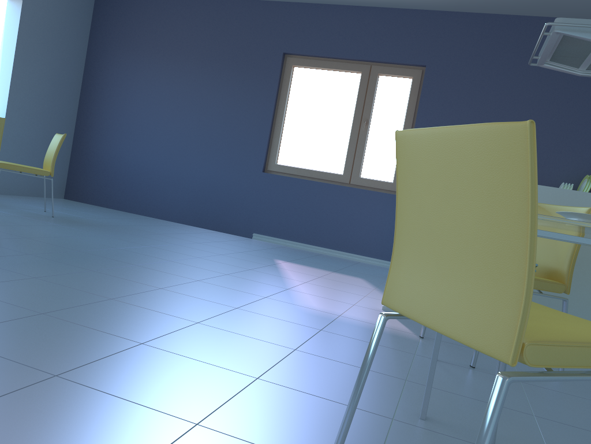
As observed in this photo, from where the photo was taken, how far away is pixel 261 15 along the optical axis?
542 cm

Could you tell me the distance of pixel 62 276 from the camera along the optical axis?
2.25 metres

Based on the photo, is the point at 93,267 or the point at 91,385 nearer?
the point at 91,385

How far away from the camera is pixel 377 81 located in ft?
16.7

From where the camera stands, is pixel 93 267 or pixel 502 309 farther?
pixel 93 267

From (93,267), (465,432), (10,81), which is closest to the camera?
(465,432)

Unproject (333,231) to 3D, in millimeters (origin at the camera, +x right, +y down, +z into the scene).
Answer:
(387, 96, 5165)

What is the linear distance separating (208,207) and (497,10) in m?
3.42

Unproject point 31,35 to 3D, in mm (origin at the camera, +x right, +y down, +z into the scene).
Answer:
(-2749, -1938, 5328)

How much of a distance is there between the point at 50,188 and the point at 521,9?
5268 mm

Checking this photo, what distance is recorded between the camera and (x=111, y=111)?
235 inches

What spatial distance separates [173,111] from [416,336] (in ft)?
14.1

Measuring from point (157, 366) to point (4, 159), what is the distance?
4.81 meters

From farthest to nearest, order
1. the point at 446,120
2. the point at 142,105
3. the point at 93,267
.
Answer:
1. the point at 142,105
2. the point at 446,120
3. the point at 93,267

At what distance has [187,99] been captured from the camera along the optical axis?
5679 millimetres

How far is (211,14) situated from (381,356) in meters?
4.77

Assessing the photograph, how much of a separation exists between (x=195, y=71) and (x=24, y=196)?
2325 mm

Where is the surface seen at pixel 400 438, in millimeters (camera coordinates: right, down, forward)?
(254, 521, 1233)

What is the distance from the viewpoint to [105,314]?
1803mm

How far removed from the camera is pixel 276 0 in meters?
5.36

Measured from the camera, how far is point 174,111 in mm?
5727

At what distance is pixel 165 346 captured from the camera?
5.22 ft
